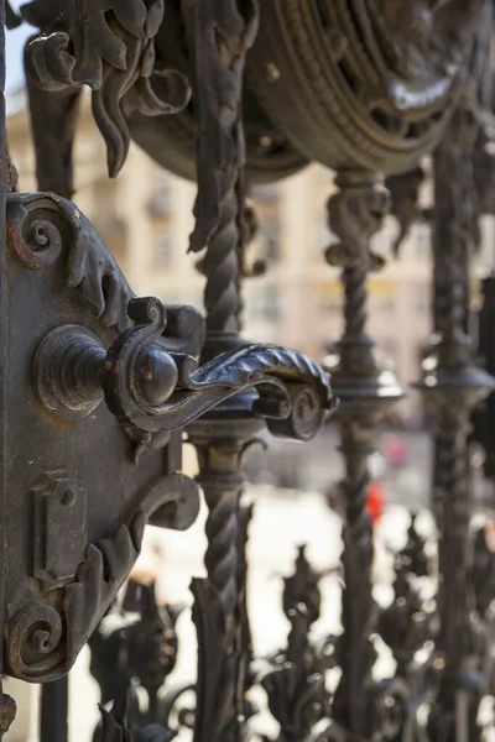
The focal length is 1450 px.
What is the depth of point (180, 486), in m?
0.730
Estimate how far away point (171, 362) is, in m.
0.654
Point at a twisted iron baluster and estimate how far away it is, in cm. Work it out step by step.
Pixel: (357, 430)
Edge pixels: (357, 173), (357, 732)
Size in the image = 732 − 173 = 559 px
Actual size ≈ 40.0 cm
Distance = focal length × actual size / size in the image = 1450 × 40.0 / 559 = 103.8 cm
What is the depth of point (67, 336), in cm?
67.1
